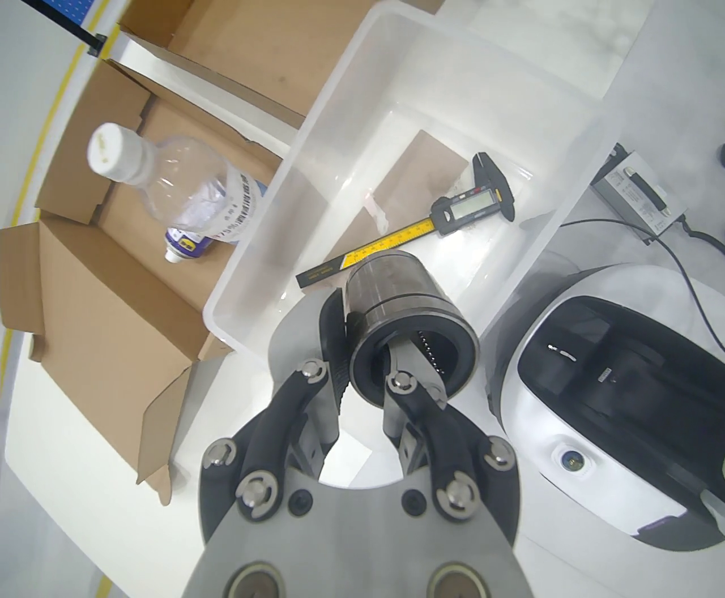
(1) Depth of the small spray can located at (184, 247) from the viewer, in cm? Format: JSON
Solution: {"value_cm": 29.9}
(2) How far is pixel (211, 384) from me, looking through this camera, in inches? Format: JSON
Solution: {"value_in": 13.8}
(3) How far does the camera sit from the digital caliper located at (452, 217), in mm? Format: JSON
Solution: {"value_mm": 260}
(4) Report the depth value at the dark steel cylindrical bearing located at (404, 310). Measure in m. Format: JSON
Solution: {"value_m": 0.100}
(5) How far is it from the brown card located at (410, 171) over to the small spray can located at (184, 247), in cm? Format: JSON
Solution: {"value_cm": 26.2}
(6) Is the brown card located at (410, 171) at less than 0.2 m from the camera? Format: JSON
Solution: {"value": false}
